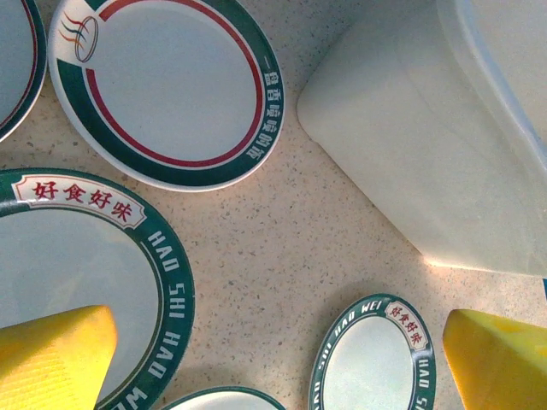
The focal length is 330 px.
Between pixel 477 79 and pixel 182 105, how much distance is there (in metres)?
0.205

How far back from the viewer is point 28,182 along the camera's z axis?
0.200 meters

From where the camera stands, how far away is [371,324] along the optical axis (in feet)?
1.142

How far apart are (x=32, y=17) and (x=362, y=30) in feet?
0.779

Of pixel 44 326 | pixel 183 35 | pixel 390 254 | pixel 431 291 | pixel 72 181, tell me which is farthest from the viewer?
pixel 431 291

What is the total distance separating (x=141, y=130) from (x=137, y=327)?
143mm

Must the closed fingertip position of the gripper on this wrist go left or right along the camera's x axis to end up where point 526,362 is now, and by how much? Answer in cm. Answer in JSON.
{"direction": "right", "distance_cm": 4.8}

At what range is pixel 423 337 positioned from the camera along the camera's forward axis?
1.229ft

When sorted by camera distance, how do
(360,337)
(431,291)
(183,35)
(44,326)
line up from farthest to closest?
(431,291), (360,337), (183,35), (44,326)

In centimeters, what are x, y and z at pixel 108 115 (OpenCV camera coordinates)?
(-11.7, -6.3, 23.4)

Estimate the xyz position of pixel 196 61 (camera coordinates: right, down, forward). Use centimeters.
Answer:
(-6.5, -12.0, 27.9)

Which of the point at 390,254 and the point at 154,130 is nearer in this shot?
the point at 154,130

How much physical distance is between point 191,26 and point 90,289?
0.731 feet

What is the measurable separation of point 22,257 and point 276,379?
217mm

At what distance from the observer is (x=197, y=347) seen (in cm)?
25.8

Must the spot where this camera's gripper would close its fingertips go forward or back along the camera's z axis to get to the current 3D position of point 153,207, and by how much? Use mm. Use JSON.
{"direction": "forward", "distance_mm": 140}

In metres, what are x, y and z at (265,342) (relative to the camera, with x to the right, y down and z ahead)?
(-0.007, 0.120, 0.289)

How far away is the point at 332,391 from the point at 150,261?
0.711 ft

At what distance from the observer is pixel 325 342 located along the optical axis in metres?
0.299

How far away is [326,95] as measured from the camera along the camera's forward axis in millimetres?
293

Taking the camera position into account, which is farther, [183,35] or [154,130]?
[183,35]

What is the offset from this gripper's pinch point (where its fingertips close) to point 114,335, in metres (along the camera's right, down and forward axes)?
(-0.047, 0.004, 0.003)

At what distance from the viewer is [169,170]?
0.817ft

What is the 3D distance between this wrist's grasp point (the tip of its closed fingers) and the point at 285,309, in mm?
219

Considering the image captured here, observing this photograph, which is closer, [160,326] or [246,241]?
[160,326]

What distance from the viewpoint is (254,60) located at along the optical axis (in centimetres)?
30.0

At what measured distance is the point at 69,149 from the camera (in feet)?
0.744
